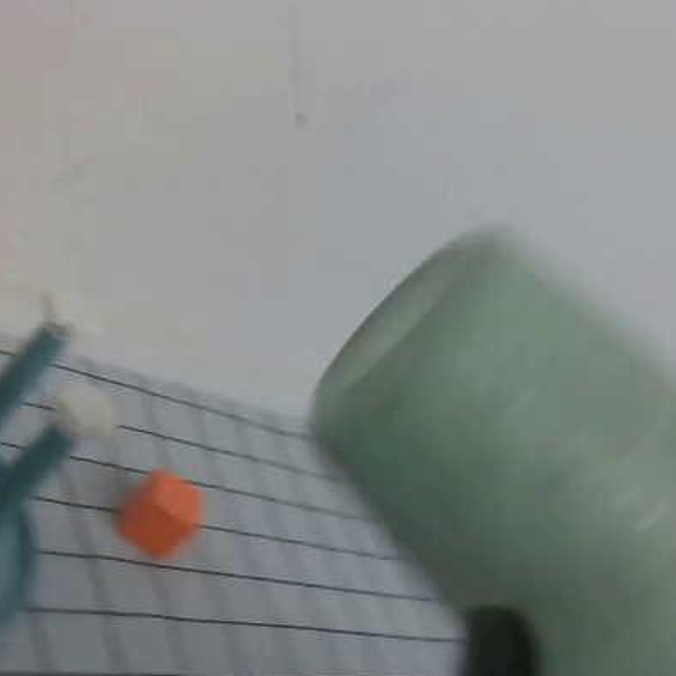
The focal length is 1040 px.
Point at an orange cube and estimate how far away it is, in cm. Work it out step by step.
Location: (159, 516)
Edge pixels: (135, 543), (189, 483)
Span in the image = sqrt((189 - 135)**2 + (543 - 483)**2) = 81 px
Actual span ~ 5.2 cm
Distance = focal length * actual span / span in the image = 1040 * 5.2 / 81 = 66.8 cm
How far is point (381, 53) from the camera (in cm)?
65.5
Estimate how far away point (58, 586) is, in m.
0.603
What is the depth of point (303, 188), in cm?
71.8
